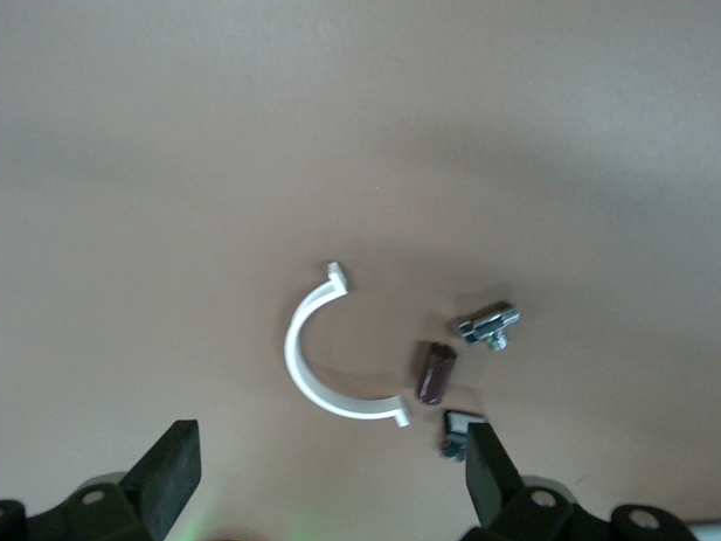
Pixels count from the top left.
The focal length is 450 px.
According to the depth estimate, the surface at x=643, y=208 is 41.4 cm from the camera.
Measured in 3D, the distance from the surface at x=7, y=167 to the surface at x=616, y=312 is 60.5 cm.
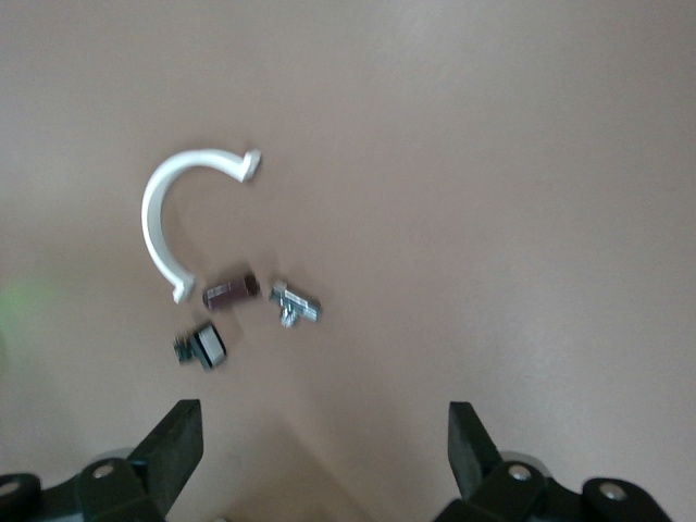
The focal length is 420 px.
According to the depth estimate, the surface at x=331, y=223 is 45.8 cm from the camera.
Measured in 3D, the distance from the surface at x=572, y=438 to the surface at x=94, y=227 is 62.1 cm.
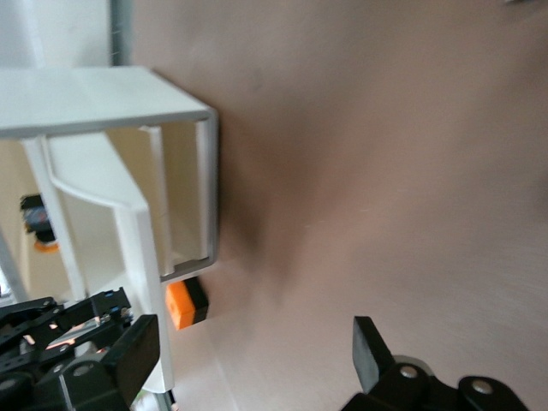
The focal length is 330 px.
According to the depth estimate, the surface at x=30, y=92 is 44.5 cm from the camera.
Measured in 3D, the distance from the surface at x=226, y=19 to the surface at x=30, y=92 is 28.5 cm.
